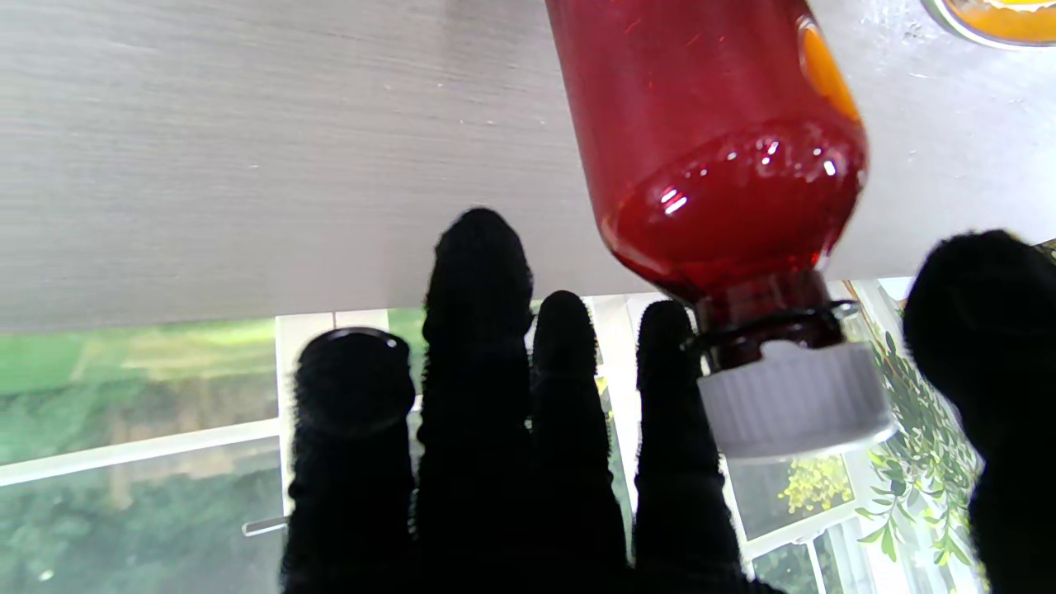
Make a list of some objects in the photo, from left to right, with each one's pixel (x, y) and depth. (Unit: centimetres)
green plant: [824, 483]; 56.1 cm
green plant: [929, 469]; 66.1 cm

